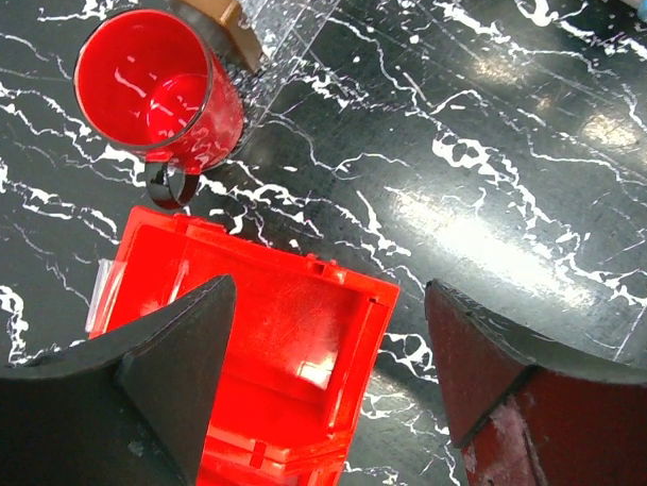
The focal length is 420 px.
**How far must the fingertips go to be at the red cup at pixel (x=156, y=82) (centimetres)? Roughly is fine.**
approx. 25 centimetres

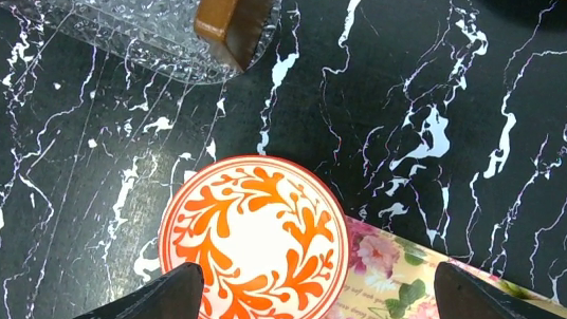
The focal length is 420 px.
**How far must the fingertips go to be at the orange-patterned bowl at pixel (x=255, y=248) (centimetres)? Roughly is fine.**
approx. 15 centimetres

